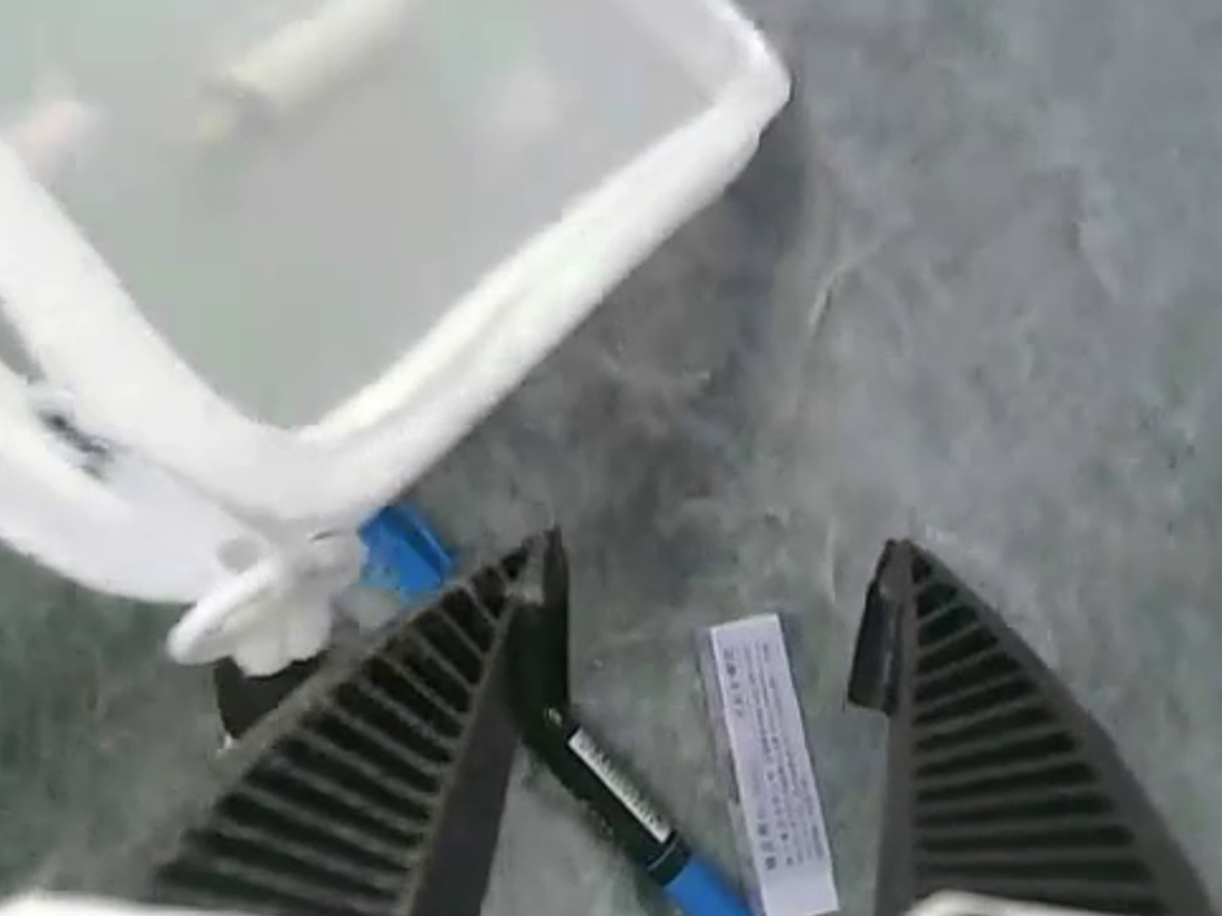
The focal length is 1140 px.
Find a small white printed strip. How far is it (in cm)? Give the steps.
Location: (765, 767)
Opposite edges: (729, 780), (811, 762)
Apparent size = sqrt((811 - 729)^2 + (780 - 762)^2) = 84 px
True size ≈ 1.9 cm
Distance = focal length * true size / apparent size = 1140 * 1.9 / 84 = 25.8 cm
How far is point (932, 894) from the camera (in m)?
0.080
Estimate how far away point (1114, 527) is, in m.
0.282
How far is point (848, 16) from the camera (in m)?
0.319
